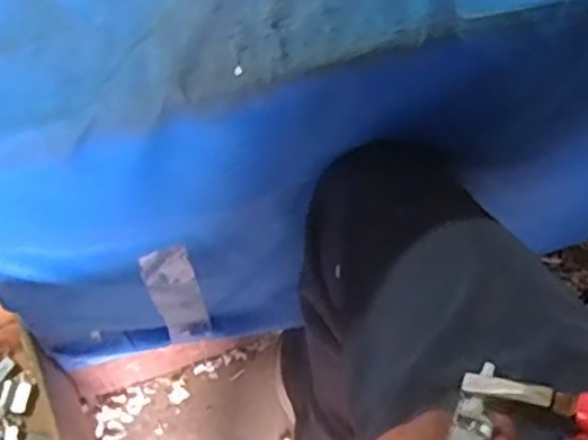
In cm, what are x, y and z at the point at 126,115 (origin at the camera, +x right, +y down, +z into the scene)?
(-8.9, -5.7, 41.6)

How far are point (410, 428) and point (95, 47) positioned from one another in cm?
26.7

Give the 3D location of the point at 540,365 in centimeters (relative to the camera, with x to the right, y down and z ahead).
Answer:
(14.5, 8.6, 44.3)

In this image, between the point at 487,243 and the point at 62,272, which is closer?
the point at 487,243

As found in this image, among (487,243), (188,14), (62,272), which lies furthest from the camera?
(62,272)

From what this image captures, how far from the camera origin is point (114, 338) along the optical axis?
2.661 feet

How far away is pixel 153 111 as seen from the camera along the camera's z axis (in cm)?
41.8

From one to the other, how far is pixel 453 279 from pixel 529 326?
0.190ft

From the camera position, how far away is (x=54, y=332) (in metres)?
0.781

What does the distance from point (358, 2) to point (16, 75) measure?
7.83 inches

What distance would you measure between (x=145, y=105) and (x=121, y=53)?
0.040 meters

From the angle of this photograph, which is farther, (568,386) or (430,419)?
(568,386)

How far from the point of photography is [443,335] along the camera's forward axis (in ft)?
1.499

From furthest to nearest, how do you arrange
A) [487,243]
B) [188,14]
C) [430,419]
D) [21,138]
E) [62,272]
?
[62,272] → [487,243] → [188,14] → [21,138] → [430,419]

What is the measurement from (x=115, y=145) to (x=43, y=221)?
9.1 centimetres

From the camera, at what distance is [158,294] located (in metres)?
0.715

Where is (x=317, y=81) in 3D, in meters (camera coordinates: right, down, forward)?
(0.014, -0.084, 0.456)

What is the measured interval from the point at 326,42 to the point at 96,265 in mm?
302

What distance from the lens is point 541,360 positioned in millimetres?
444

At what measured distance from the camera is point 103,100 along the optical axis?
416mm

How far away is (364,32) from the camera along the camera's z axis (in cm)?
44.5

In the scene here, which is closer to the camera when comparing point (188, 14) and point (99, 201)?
point (188, 14)

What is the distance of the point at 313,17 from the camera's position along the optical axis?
44.6 cm
